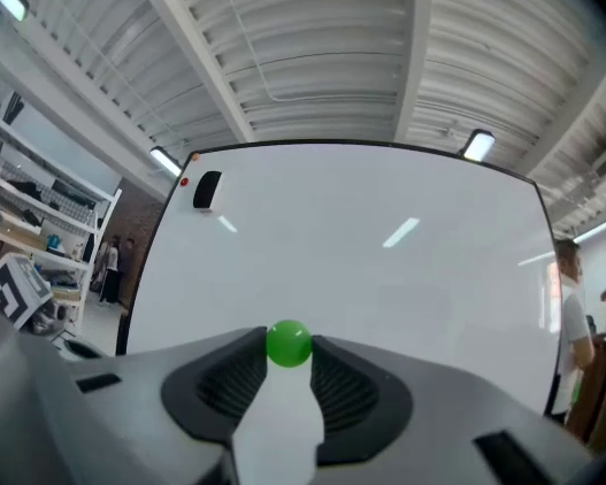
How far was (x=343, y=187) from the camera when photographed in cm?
37.6

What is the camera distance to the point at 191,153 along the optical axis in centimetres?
51.6

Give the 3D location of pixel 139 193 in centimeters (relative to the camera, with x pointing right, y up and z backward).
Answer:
(-434.4, 133.2, -343.8)

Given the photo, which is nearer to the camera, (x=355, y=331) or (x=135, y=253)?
(x=355, y=331)

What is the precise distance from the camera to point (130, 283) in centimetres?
319.5

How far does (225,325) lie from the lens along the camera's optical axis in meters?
0.304

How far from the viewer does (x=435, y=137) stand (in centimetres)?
144.2

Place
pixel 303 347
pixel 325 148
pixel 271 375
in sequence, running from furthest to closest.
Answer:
pixel 325 148 > pixel 271 375 > pixel 303 347

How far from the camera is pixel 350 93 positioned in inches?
49.24

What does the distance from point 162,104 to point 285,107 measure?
4.834 feet

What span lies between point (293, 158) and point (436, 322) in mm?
480

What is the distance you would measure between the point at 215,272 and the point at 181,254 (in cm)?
12.4

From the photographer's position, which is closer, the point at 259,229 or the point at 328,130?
the point at 259,229

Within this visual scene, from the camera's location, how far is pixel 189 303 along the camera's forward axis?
32.9 centimetres

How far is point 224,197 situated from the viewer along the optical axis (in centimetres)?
41.3

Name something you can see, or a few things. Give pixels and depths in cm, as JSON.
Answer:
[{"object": "round green magnet", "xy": [288, 344], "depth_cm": 10.1}]

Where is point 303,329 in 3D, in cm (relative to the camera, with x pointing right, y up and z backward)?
(0.1, -5.6, -10.6)

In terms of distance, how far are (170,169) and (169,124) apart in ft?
2.022
